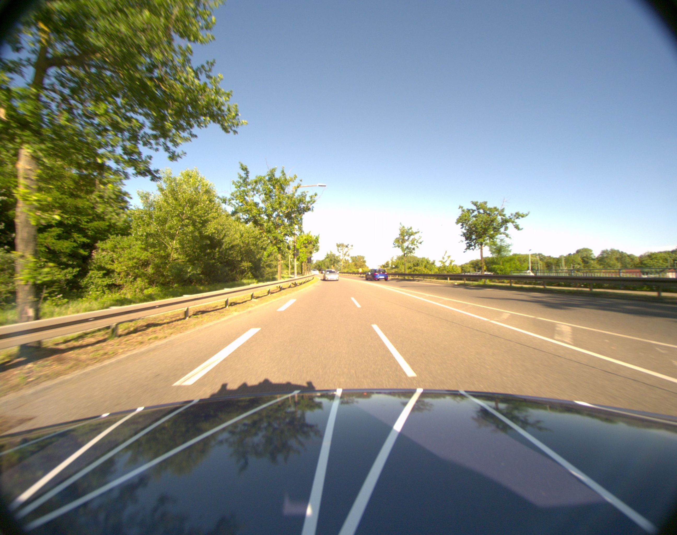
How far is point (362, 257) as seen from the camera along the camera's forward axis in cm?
7081

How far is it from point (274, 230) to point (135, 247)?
7.94 metres

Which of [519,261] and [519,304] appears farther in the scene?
[519,261]

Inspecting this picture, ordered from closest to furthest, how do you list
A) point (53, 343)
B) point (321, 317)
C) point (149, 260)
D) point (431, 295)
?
point (53, 343) → point (321, 317) → point (431, 295) → point (149, 260)

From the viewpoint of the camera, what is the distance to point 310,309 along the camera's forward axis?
978cm

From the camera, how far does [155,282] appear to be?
15.0 metres

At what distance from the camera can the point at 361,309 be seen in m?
9.30

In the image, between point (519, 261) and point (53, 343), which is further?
point (519, 261)

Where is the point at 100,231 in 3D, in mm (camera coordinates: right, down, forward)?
(-13712, -2237, 13634)

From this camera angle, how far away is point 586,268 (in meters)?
14.6

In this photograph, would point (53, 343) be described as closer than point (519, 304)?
Yes

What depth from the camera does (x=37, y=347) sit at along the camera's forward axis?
11.5 feet

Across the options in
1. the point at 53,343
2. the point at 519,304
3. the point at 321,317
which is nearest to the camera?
the point at 53,343

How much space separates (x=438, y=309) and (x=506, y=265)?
15.3m

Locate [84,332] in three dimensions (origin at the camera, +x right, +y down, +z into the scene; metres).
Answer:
(-4.44, 1.08, 4.13)

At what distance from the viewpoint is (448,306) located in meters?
9.33

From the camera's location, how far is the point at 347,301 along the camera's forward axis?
39.5 feet

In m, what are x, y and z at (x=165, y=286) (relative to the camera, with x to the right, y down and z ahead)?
(-11.76, 1.12, 16.00)

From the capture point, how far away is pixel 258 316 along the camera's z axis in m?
8.64

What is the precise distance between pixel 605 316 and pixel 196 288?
19.4 metres

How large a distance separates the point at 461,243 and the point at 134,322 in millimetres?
19142

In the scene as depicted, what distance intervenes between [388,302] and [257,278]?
19.0m

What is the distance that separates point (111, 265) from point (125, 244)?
138 cm
